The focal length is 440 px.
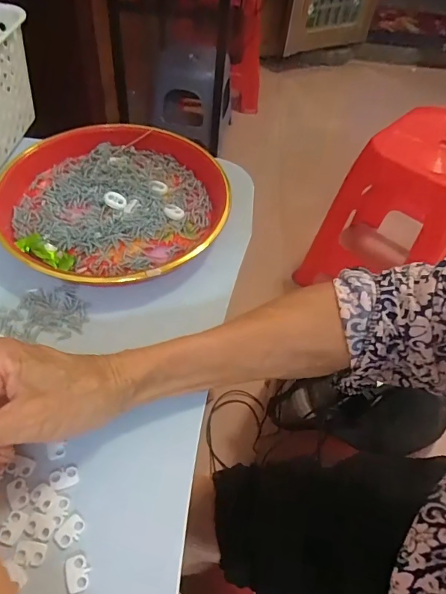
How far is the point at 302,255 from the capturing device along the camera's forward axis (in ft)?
5.387

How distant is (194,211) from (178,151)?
8.9 cm

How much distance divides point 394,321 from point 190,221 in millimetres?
213

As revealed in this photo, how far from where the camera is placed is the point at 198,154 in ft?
1.553

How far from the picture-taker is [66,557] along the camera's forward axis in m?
0.247

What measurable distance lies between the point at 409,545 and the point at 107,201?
39.1 cm

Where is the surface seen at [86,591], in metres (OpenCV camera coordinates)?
(-0.077, 0.166, 0.238)

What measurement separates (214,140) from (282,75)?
63.5 centimetres

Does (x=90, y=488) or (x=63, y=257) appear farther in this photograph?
(x=63, y=257)

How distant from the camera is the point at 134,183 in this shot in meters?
0.449

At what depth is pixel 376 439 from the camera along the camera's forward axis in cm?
73.5

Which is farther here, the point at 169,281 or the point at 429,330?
the point at 169,281

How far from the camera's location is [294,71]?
2.552m

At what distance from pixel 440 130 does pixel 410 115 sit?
0.082 m

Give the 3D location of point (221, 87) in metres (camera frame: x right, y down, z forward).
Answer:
(-0.010, -0.976, 2.053)

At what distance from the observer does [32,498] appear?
0.871 ft

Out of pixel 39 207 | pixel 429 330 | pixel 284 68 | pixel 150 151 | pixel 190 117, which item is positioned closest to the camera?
pixel 429 330

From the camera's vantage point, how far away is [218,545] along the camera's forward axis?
19.34 inches

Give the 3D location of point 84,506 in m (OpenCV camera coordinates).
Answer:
(-0.087, 0.131, 0.267)

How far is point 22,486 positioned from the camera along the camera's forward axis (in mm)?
268

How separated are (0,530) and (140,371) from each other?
4.94 inches

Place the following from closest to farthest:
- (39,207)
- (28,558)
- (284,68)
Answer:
(28,558) → (39,207) → (284,68)

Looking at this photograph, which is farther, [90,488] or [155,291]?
[155,291]
